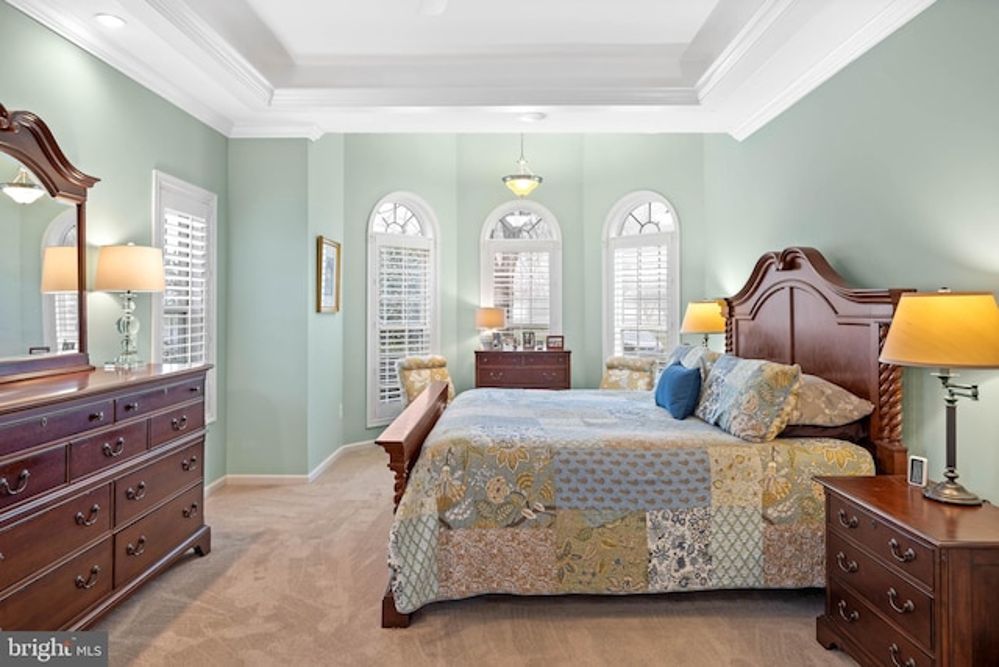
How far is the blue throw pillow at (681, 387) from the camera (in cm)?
335.4
